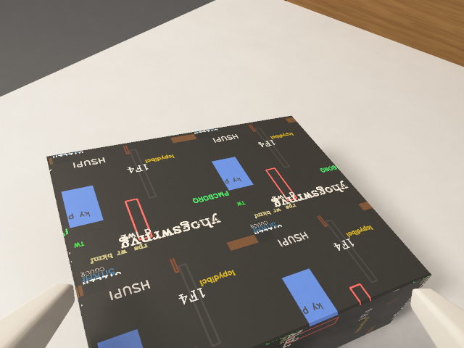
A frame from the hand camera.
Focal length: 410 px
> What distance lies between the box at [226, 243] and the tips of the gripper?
Approx. 41 mm.
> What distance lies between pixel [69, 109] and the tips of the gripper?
Approx. 199 mm.
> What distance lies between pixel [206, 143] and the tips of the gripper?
Approx. 94 mm.
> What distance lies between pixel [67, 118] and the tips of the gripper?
Approx. 191 mm.
